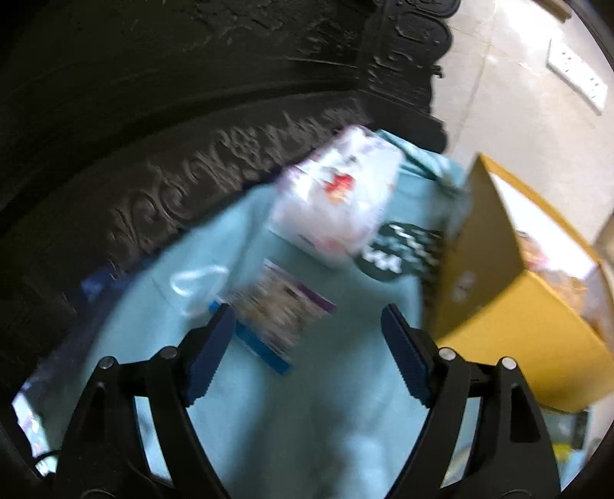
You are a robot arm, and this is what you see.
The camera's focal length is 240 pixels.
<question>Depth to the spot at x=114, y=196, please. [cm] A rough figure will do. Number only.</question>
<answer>11</answer>
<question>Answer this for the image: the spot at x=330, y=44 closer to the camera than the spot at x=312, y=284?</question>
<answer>No.</answer>
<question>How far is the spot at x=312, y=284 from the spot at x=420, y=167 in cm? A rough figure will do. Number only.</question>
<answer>30</answer>
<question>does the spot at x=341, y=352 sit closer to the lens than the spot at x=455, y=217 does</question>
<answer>Yes.</answer>
